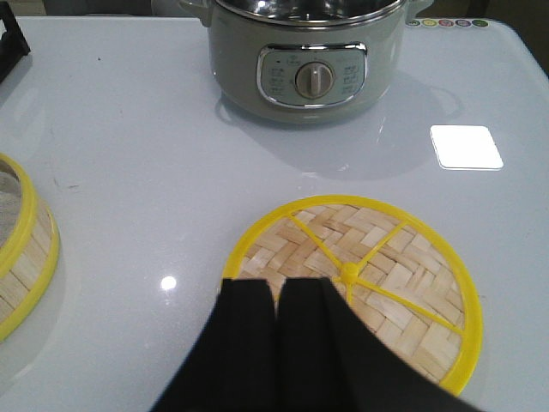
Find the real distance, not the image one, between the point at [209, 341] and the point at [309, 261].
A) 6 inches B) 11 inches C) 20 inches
B
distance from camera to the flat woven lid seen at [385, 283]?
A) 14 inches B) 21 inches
A
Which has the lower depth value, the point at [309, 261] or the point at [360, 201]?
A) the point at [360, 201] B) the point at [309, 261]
B
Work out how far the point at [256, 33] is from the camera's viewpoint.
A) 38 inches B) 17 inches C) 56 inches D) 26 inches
B
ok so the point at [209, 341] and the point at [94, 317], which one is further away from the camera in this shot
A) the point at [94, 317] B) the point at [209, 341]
A
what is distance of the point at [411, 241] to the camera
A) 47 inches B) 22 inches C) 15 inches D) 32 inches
C
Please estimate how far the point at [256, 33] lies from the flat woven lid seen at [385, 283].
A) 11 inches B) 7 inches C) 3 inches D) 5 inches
A
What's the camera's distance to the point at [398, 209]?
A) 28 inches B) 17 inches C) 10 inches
B
